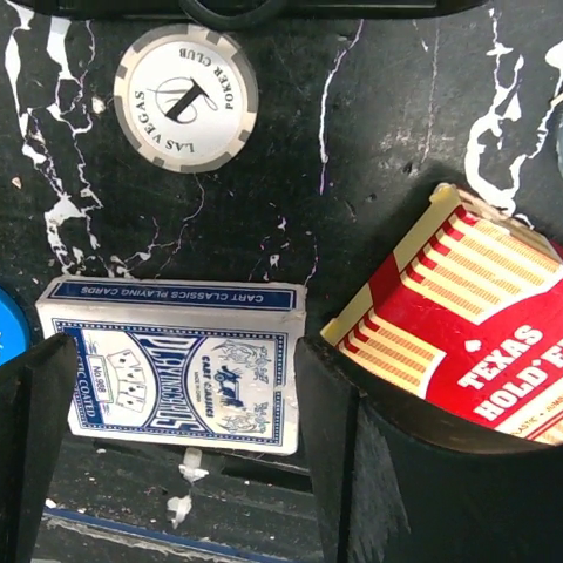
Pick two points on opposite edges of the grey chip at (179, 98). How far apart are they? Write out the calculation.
Physical size ≈ 3.9 cm
Opposite edges: (116, 107), (257, 89)
Apparent size = sqrt((257 - 116)^2 + (107 - 89)^2) = 142 px
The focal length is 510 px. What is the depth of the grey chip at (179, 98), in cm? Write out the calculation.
Distance from the camera = focal length * physical size / apparent size = 510 * 3.9 / 142 = 14.0 cm
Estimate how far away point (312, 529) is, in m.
0.26
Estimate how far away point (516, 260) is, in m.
0.13
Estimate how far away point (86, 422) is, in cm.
20.0
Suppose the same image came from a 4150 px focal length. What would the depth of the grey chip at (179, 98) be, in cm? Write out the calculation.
Distance from the camera = focal length * physical size / apparent size = 4150 * 3.9 / 142 = 114.0 cm
